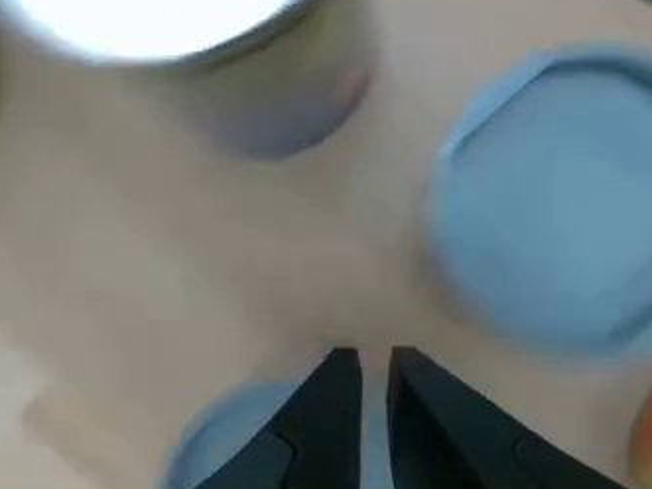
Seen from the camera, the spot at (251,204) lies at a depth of 193 mm.
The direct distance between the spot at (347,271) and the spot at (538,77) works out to 79 mm.
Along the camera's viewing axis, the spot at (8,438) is 246 mm out.
